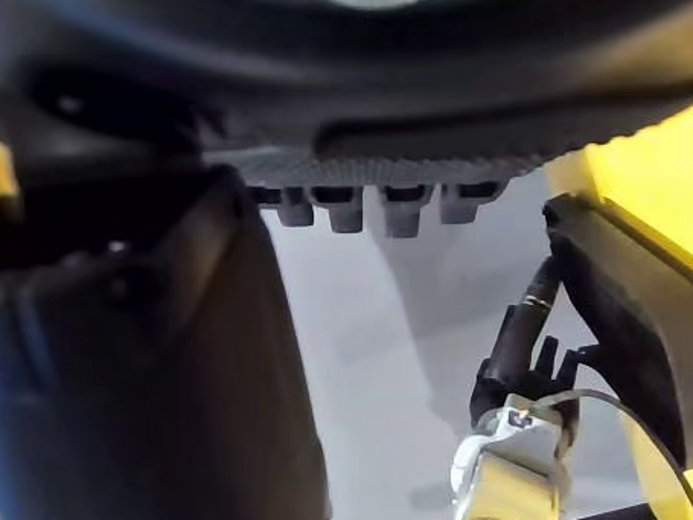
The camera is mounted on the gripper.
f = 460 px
* **viewer distance to the spot at pixel column 684, row 395:** 0.233 m
* **the spot at pixel column 492, row 153 depth value:** 0.070 m
* **the spot at pixel column 256, row 226 observed depth:** 0.068 m
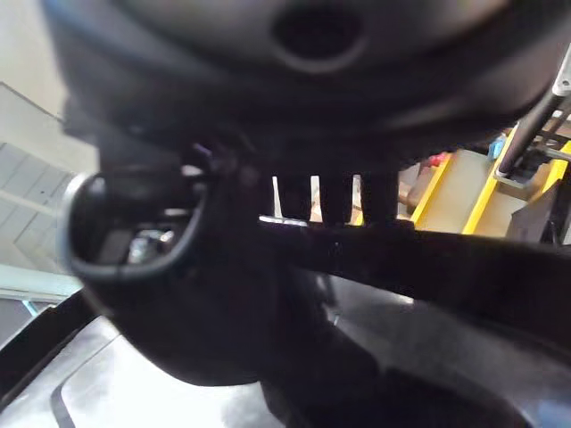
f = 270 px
* **viewer distance to the spot at pixel column 435, row 305:** 0.078 m
* **the spot at pixel column 269, row 321 depth value:** 0.061 m
* **the spot at pixel column 268, row 153 observed depth:** 0.052 m
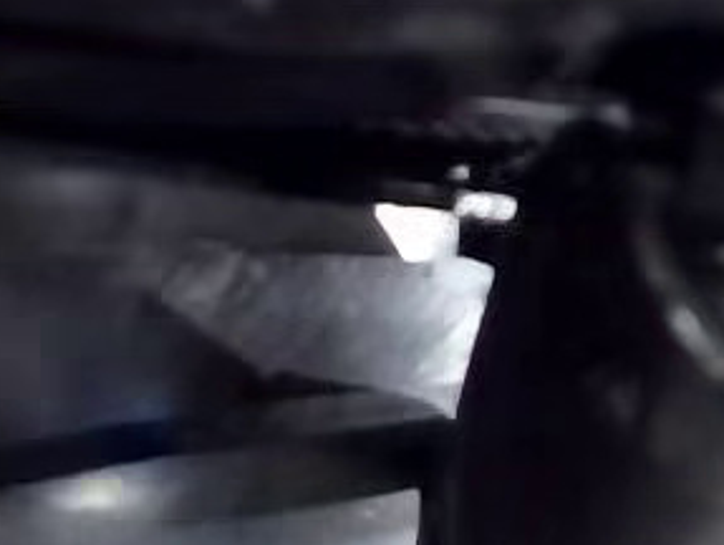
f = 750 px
* **viewer distance to the spot at pixel column 145, row 283:** 0.078 m
* **the spot at pixel column 478, row 384 depth value:** 0.070 m
* **the spot at pixel column 248, row 238 observed depth:** 0.078 m
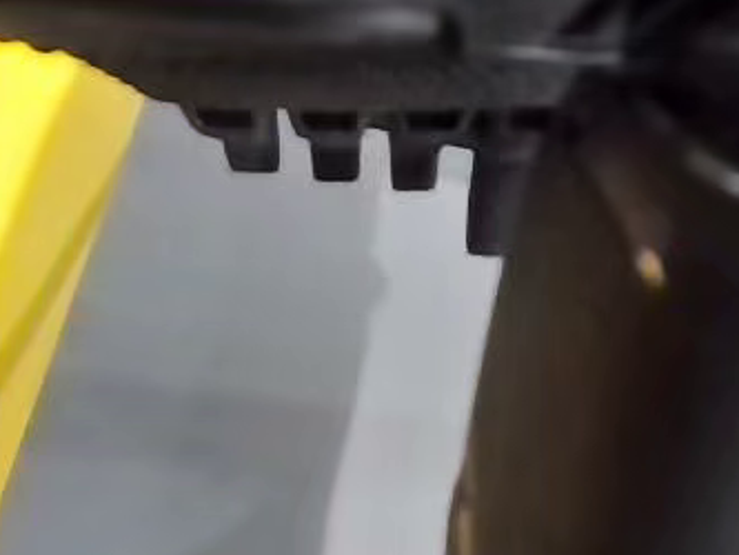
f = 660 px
* **viewer distance to the spot at pixel column 671, row 267:** 0.044 m
* **the spot at pixel column 618, row 358 depth value:** 0.049 m
* **the spot at pixel column 660, row 318 observed depth:** 0.045 m
